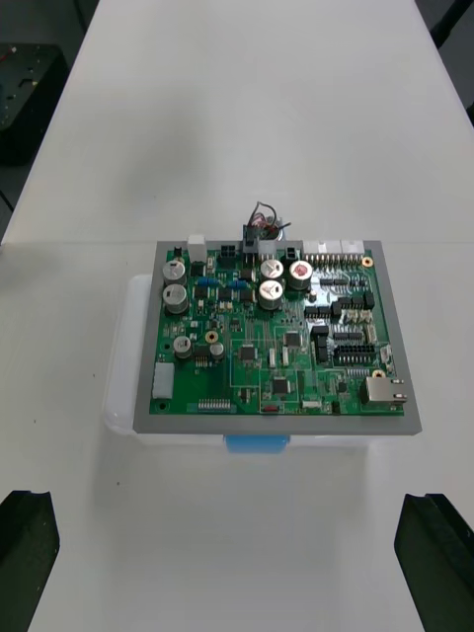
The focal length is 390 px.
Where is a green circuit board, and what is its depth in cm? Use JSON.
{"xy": [320, 348], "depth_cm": 27.6}
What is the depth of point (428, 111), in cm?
66.1
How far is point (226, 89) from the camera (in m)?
0.70
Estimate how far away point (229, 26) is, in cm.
82.4
